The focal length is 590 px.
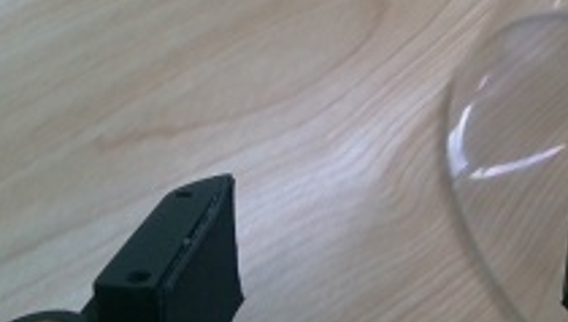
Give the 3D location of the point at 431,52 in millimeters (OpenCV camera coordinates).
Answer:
(45, -33, 178)

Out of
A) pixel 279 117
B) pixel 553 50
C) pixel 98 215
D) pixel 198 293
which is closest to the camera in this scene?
pixel 198 293

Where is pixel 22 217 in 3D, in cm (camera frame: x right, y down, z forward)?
(-5.4, 1.2, 13.0)

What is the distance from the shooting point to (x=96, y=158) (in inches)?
5.51

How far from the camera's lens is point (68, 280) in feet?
0.41

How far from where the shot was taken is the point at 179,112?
151 millimetres

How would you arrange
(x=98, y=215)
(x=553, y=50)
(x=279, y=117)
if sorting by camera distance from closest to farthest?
(x=98, y=215), (x=279, y=117), (x=553, y=50)

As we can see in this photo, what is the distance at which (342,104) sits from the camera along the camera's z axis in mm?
161

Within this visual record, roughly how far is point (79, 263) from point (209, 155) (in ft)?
0.13

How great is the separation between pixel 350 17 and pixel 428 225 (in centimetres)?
7.0

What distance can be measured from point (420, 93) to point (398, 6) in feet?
0.11

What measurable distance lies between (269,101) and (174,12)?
37 millimetres

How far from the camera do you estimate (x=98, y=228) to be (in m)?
0.13

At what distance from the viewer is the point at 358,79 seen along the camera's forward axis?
0.548ft

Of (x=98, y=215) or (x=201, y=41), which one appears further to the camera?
(x=201, y=41)

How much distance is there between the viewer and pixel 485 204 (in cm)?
15.4

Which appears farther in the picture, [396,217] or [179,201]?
[396,217]

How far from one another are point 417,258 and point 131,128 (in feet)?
0.25

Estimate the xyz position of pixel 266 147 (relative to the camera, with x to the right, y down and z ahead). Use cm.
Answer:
(-0.4, -0.3, 15.0)

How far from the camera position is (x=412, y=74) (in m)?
0.17

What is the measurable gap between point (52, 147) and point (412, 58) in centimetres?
10.2

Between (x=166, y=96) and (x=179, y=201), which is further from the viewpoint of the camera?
(x=166, y=96)

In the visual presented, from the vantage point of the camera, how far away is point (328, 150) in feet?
0.50
